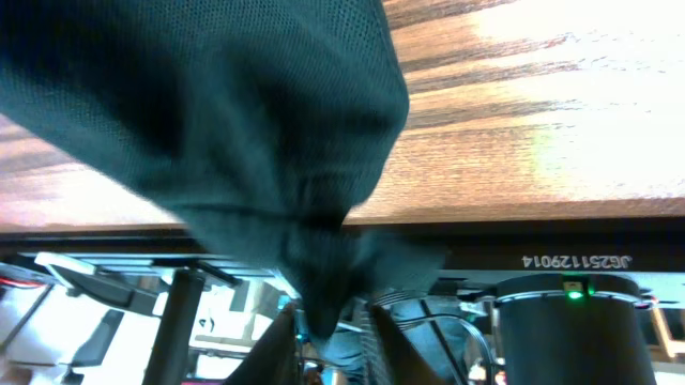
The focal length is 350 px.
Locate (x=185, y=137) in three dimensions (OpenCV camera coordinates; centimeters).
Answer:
(-5.2, -1.8, 11.6)

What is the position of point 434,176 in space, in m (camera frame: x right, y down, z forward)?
(0.041, -0.006, 0.151)

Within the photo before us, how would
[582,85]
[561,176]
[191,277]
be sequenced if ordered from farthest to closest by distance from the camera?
1. [191,277]
2. [561,176]
3. [582,85]

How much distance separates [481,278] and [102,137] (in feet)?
0.587

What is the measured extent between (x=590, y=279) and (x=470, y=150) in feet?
0.308

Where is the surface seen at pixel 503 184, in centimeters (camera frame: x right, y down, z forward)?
(7.2, -0.3, 15.0)

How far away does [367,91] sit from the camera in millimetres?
100

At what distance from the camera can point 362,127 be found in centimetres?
11.0

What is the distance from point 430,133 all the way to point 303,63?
54mm

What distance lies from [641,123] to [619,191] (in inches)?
1.91

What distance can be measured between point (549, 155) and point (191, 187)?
135mm

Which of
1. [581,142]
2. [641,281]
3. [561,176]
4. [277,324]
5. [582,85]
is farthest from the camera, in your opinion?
[641,281]

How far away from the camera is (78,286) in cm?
28.9

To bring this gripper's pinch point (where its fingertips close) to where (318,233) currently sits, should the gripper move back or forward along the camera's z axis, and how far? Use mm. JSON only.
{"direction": "forward", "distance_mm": 47}

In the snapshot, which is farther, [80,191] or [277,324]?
[80,191]

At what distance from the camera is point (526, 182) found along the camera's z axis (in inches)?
5.78

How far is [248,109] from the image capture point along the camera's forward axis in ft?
0.350

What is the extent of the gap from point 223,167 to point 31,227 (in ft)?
0.850

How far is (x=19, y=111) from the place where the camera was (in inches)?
4.19

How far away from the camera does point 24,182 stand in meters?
0.198

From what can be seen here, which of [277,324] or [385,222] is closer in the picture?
[277,324]

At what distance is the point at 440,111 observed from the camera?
0.375 ft

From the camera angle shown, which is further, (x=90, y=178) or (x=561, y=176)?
(x=90, y=178)

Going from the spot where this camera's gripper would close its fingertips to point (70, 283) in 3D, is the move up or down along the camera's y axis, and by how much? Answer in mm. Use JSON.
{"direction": "down", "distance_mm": 41}

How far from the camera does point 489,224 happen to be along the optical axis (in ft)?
0.599

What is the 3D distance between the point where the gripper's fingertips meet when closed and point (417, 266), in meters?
0.098

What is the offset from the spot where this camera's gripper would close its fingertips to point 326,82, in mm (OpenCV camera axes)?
(-3, -66, 4)
